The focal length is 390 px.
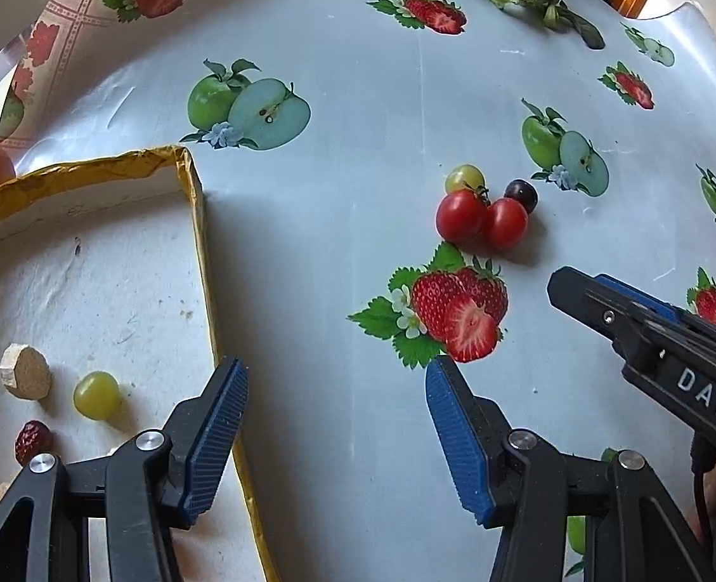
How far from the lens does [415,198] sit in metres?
0.243

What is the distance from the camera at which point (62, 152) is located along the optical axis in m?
0.223

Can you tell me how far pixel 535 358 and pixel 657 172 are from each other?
0.253 metres

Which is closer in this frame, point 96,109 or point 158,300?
point 158,300

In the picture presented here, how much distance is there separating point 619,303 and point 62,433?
0.907 ft

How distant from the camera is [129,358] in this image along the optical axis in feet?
0.599

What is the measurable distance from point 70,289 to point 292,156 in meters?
0.166

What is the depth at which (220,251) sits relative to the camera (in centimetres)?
21.5

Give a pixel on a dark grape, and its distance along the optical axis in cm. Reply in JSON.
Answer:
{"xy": [522, 194], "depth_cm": 23.1}

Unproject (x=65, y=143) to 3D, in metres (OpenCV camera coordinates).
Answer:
(-0.227, -0.111, 0.225)

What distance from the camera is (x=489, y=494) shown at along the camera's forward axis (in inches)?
2.52

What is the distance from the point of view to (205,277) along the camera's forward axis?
16.4 centimetres

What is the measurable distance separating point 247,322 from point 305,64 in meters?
0.195

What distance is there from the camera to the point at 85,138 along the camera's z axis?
0.747ft

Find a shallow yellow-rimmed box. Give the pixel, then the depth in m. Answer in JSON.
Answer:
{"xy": [194, 202], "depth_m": 0.179}

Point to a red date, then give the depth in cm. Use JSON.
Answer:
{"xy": [33, 440], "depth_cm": 14.1}

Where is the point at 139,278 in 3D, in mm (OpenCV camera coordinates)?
(-124, -5, 199)

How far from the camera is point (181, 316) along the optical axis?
0.195m

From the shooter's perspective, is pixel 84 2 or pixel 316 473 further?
pixel 84 2

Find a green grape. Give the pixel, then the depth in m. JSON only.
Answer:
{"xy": [97, 394], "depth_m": 0.156}
